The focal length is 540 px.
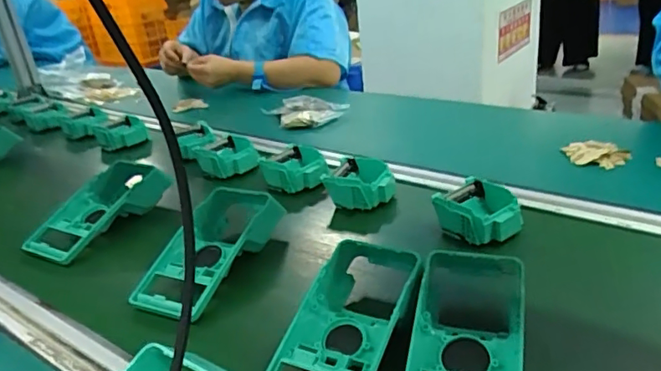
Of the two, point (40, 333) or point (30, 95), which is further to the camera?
point (30, 95)

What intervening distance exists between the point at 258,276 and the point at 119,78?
980 millimetres

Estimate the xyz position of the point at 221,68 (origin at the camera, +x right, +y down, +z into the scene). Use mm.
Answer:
(-241, -259, 1185)

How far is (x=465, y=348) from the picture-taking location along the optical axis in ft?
1.364

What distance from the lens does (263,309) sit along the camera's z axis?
52.5 centimetres

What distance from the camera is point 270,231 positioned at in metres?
0.626

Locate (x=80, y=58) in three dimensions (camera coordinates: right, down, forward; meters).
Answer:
(-0.716, -0.366, 1.543)

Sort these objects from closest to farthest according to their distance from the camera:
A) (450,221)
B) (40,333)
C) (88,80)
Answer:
(40,333) → (450,221) → (88,80)

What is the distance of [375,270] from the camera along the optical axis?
0.553 m

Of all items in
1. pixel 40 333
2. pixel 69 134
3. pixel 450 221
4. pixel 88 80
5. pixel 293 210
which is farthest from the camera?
pixel 88 80

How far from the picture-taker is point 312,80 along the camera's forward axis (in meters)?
1.206

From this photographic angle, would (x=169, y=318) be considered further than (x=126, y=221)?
No

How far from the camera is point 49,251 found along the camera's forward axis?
2.068 feet

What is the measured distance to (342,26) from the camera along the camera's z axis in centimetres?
123.4

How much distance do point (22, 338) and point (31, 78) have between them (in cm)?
102.3

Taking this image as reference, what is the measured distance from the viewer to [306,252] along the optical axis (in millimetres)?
595

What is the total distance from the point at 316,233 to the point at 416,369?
0.254 meters

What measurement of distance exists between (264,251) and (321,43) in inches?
27.18

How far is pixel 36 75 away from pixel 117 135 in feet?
1.858

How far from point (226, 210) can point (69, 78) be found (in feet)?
3.198

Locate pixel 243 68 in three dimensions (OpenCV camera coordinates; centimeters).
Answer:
(-19.0, -25.8, 118.1)

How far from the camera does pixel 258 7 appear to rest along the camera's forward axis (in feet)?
4.026
